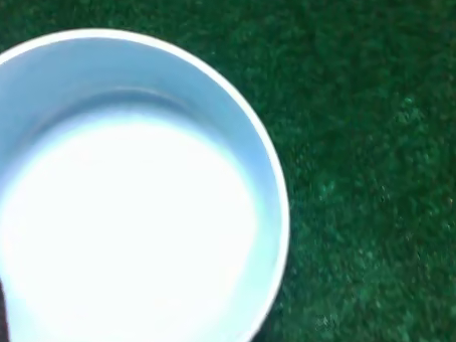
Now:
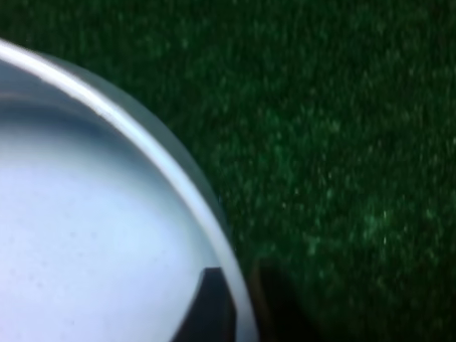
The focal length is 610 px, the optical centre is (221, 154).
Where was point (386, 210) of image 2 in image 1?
[332, 181]
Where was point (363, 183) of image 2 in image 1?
[317, 164]
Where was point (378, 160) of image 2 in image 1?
[325, 150]
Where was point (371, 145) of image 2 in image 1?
[321, 141]
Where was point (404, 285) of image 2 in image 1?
[346, 227]
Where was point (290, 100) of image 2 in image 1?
[271, 115]
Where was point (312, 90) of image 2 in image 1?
[284, 109]
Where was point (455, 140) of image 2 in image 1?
[371, 137]
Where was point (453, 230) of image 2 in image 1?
[374, 192]
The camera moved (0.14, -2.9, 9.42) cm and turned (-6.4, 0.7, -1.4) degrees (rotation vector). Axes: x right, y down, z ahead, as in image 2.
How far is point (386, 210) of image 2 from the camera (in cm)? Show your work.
Same point in image 1: (332, 181)
Lens distortion: small
Without the rotation = (332, 181) rotated by (6.4, -0.7, 1.4) degrees = (325, 115)
Parallax in y = 115 - 210 = -95 px
Pixels from centre = 115 - 154 = -39 px
Depth = (focal length · move down - pixels from centre · move ahead) / parallax = (610 · (-2.9) - (-39) · 9.42) / (-95) = (-1769 - (-367.38)) / (-95) = -1401.62 / (-95) = 14.8 cm
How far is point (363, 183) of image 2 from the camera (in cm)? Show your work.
Same point in image 1: (317, 164)
Lens distortion: small
Without the rotation = (317, 164) rotated by (6.4, -0.7, 1.4) degrees = (310, 98)
Parallax in y = 98 - 183 = -85 px
Pixels from centre = 98 - 154 = -56 px
Depth = (focal length · move down - pixels from centre · move ahead) / parallax = (610 · (-2.9) - (-56) · 9.42) / (-85) = (-1769 - (-527.52)) / (-85) = -1241.48 / (-85) = 14.6 cm
